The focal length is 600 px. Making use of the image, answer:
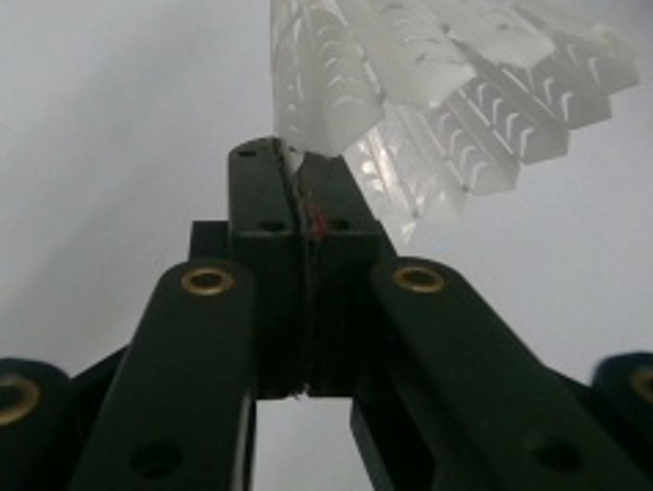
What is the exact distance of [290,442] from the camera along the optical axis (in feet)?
0.613

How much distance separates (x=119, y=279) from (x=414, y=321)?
0.442ft

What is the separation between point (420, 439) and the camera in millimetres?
75

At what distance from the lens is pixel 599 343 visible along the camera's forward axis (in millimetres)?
230

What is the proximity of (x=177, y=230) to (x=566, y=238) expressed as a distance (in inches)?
5.76

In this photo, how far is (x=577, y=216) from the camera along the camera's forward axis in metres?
0.245

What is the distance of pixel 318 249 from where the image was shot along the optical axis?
0.087 m

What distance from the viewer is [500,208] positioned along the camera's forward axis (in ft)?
0.772

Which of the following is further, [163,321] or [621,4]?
[621,4]

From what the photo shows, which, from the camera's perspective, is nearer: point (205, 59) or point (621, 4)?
point (205, 59)

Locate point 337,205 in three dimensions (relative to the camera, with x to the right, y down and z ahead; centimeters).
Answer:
(0.1, -0.6, 9.6)

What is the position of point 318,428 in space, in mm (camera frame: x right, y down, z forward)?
(-3, 57, 191)

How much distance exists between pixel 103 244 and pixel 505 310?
142mm

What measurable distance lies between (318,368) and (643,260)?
7.80 inches

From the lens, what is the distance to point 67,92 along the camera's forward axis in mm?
198

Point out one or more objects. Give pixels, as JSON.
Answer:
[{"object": "shuttlecock", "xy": [414, 62]}]

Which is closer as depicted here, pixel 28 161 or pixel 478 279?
pixel 28 161

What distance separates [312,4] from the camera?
0.109 metres
